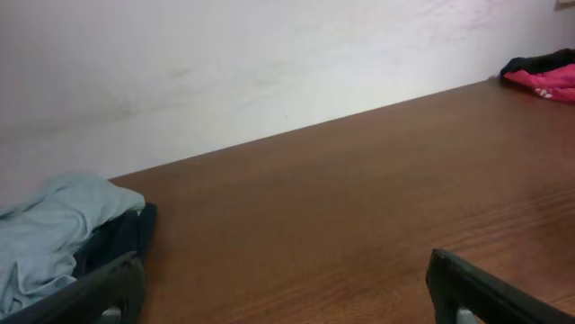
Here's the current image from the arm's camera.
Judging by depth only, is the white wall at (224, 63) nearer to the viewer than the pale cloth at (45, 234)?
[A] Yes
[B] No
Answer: B
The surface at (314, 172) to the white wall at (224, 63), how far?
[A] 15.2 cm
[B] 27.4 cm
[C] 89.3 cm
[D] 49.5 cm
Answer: B
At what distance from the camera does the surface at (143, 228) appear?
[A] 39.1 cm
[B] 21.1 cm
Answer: A
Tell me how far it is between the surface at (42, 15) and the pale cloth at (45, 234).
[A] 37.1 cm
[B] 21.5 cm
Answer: A
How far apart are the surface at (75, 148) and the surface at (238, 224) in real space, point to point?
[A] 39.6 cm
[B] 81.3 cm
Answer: A
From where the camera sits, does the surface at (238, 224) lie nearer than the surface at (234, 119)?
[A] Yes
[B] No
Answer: A
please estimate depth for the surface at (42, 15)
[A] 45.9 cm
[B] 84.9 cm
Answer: A
